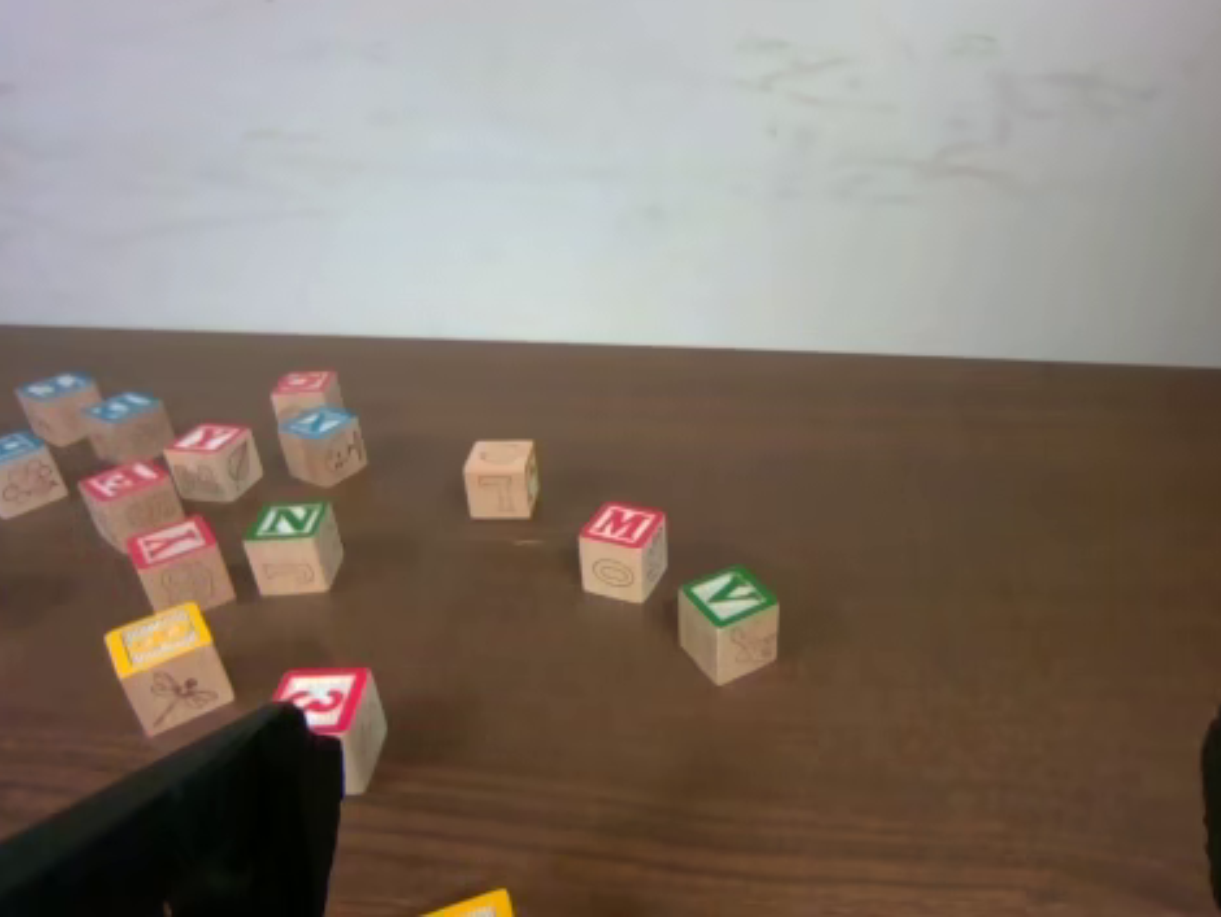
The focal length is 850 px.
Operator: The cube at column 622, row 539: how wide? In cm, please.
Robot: 3.8 centimetres.
